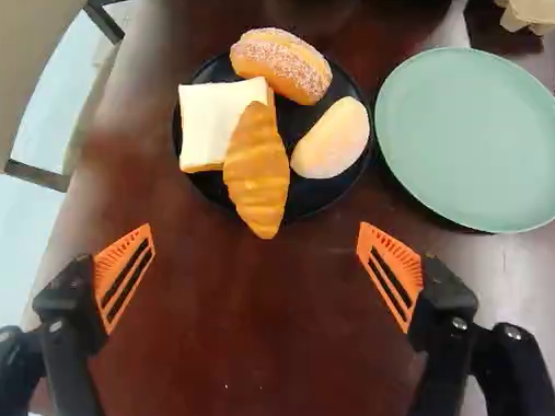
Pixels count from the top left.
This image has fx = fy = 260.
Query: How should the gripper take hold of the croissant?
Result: It should grasp the croissant gently across its narrow middle, so as not to crush it.
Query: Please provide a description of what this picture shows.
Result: Two orange-fingered grippers face a dark reddish-brown table, on which a black plate holds several bread-like items beside an empty pale green plate.
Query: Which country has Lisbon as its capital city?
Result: Lisbon is the capital city of Portugal.
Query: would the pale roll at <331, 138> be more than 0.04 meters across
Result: yep
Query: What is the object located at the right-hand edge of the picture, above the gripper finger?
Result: An empty pale green plate
